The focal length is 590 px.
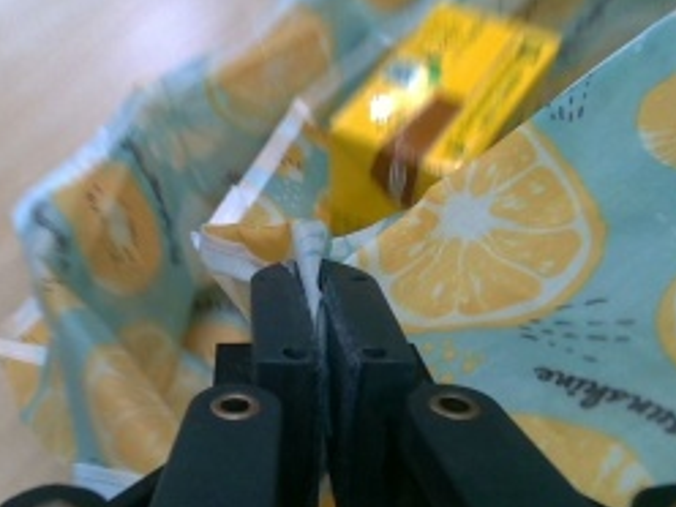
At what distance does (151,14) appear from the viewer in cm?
37.3

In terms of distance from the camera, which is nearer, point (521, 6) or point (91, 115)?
point (521, 6)

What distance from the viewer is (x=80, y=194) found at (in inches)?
7.01

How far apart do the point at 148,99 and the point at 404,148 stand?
10.0 cm

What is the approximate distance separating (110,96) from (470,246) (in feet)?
0.941

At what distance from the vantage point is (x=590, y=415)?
3.70 inches

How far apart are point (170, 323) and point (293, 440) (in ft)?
0.493

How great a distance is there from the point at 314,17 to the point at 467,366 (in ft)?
0.544

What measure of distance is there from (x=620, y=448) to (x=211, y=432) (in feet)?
0.202

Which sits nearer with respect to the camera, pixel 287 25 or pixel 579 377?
pixel 579 377

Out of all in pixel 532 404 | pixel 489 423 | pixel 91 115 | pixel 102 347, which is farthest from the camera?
pixel 91 115

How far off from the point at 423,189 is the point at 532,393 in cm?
8.1

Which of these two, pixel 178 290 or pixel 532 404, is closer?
pixel 532 404

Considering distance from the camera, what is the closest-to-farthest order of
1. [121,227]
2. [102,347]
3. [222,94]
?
[102,347], [121,227], [222,94]

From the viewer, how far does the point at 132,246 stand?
197 mm

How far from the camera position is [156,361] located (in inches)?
8.13

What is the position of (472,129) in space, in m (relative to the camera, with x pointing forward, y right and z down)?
(0.166, 0.035, -0.033)

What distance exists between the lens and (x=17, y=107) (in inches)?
12.96

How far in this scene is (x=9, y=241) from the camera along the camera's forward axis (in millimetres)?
277

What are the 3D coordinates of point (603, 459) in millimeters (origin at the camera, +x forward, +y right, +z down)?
(90, 38, 30)

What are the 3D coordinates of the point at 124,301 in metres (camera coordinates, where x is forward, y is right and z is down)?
(0.192, -0.073, 0.016)

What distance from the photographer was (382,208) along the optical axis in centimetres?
18.3

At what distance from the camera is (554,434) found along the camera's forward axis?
93mm
